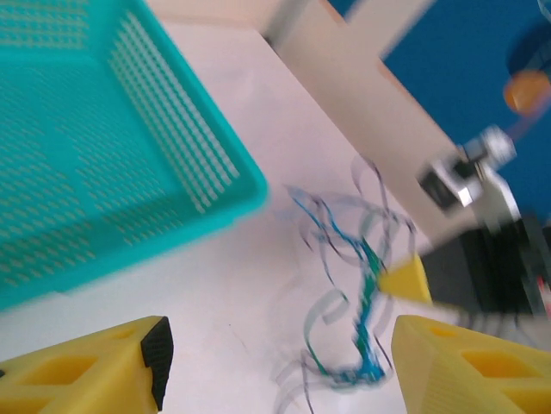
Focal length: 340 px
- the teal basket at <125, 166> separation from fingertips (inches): 13.7
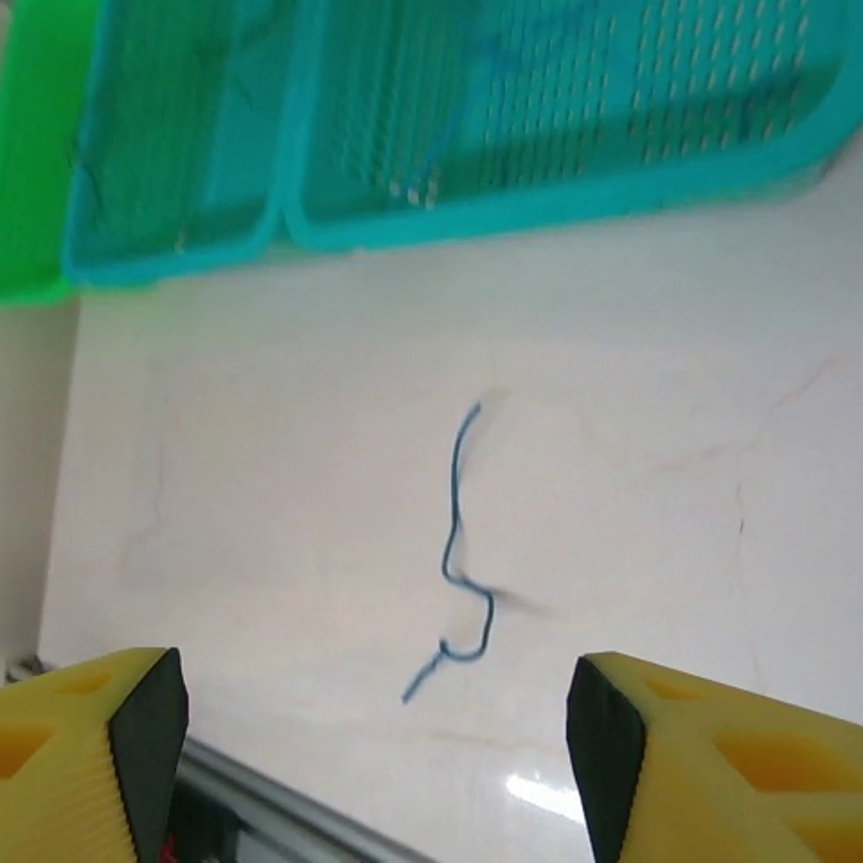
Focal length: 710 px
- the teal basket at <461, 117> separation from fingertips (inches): 15.7
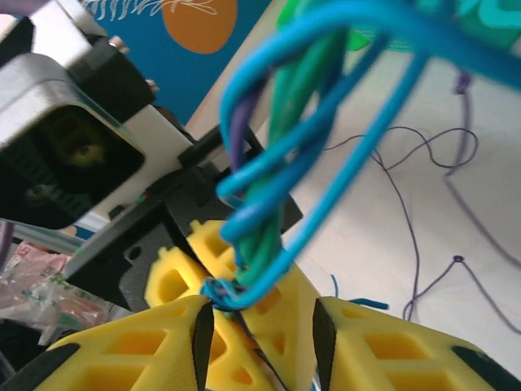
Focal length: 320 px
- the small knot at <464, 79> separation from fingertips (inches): 15.5
